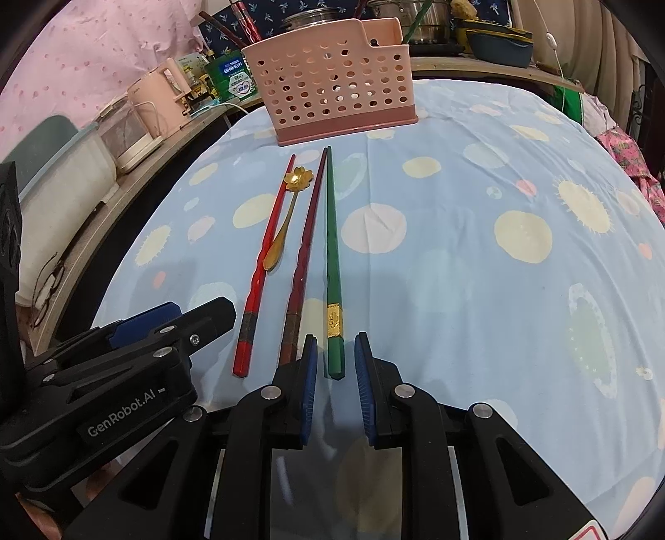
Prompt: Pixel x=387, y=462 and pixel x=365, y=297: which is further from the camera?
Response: Pixel x=365, y=297.

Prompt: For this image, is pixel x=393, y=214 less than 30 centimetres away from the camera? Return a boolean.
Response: True

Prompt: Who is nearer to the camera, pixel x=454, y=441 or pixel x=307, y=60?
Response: Pixel x=454, y=441.

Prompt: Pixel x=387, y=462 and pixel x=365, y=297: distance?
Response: About 8.7 centimetres.

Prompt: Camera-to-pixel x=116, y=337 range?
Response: About 10.7 centimetres.

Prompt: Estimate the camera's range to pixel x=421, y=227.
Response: About 16.2 centimetres.

